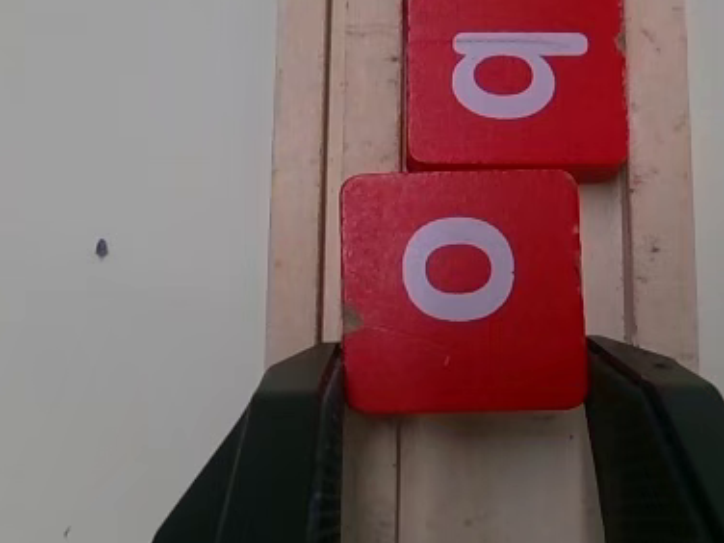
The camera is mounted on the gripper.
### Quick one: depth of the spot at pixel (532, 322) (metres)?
Close to 0.092 metres.

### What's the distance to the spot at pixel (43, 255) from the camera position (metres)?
0.119 metres.

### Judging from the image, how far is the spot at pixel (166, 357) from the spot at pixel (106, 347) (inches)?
Estimated: 0.4 inches.

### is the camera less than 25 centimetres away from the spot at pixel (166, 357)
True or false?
true

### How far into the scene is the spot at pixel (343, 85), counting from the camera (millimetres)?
117 millimetres.

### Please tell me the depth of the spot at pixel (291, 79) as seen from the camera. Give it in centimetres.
11.8 centimetres.

